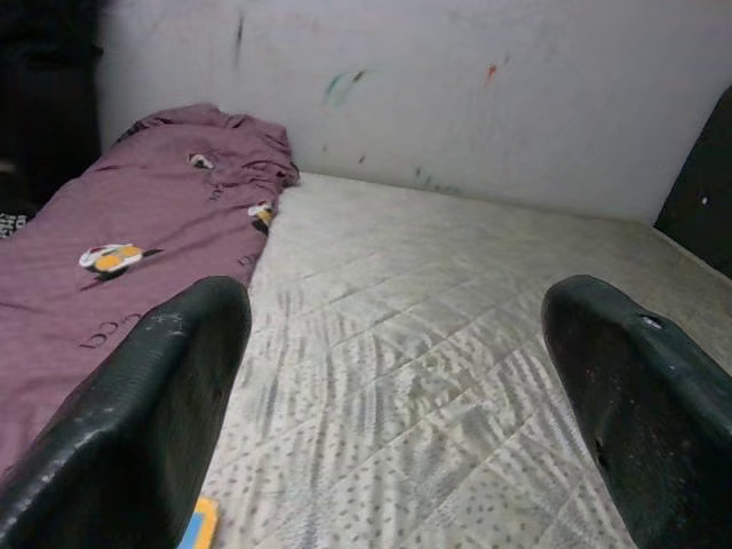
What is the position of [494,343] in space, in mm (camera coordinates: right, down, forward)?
(218, 121, 798)

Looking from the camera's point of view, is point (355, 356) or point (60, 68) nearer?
point (355, 356)

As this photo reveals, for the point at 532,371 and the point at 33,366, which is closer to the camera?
the point at 33,366

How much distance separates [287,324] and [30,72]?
823 millimetres

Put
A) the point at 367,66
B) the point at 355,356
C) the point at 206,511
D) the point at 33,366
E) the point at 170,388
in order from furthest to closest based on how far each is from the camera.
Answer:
the point at 367,66 → the point at 355,356 → the point at 33,366 → the point at 206,511 → the point at 170,388

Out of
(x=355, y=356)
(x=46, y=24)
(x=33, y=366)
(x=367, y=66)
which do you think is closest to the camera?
(x=33, y=366)

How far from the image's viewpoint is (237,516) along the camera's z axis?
46.3 cm

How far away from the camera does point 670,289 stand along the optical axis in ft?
3.738

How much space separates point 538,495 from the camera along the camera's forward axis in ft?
1.778

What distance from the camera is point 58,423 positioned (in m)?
0.058

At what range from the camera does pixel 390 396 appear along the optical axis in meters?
0.645

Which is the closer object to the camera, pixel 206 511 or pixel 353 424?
pixel 206 511

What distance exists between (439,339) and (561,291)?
703 mm

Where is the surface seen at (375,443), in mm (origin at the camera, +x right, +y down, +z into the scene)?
(9, 209, 571)

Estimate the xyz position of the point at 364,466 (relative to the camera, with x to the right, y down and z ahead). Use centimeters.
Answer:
(-0.4, 22.4, 53.9)

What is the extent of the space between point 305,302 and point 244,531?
1.345 ft

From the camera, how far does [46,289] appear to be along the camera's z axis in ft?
2.297

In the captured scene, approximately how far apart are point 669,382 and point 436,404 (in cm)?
60.8

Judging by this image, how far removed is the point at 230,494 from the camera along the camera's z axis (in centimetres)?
48.2

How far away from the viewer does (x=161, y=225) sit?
0.905 m

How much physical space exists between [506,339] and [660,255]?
0.810 metres

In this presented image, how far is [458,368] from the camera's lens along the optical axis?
723 mm
